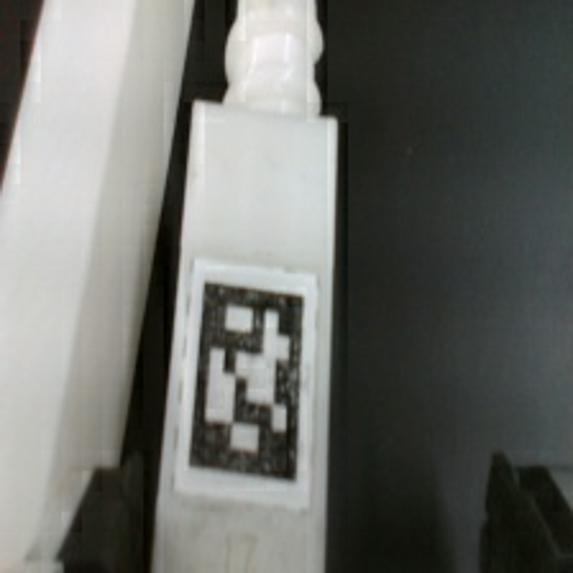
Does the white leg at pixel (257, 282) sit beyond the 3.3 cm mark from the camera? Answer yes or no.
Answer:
Yes.
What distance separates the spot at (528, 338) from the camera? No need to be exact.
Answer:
11 cm.
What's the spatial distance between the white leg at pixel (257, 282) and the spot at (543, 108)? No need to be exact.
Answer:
9 cm.
